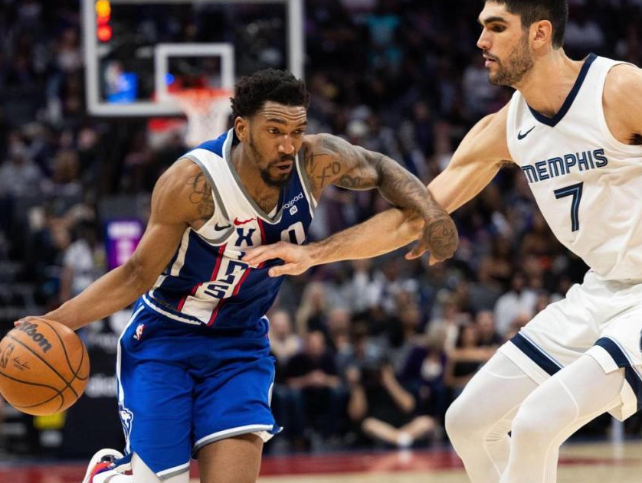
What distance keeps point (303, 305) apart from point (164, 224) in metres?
8.98

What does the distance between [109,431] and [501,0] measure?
27.4 ft

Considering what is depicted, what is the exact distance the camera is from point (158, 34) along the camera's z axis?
41.5 ft

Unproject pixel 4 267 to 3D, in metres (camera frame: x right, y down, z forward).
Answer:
(-4.22, 0.35, 15.37)

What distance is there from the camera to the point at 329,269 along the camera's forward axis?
48.0ft

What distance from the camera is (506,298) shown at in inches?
546

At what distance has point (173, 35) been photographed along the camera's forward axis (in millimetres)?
12746

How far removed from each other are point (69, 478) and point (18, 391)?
5.68 metres

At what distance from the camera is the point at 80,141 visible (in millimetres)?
16564

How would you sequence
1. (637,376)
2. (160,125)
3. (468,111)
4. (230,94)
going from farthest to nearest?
(468,111), (160,125), (230,94), (637,376)

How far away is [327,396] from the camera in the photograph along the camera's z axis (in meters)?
13.1

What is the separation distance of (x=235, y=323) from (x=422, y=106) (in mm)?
12948

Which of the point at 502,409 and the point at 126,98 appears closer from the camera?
the point at 502,409

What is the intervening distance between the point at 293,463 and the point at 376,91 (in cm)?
828

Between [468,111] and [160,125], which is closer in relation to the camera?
[160,125]

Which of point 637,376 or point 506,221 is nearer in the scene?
point 637,376

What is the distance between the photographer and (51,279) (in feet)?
47.0

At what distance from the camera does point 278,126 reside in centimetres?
493

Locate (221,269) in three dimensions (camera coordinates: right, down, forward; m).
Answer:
(-0.44, 0.13, 5.11)

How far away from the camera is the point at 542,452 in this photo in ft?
15.3

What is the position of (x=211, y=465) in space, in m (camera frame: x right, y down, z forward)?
(-0.47, 0.97, 5.01)

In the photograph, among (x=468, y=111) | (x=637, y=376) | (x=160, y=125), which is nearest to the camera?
(x=637, y=376)

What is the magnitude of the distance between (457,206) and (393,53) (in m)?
13.8
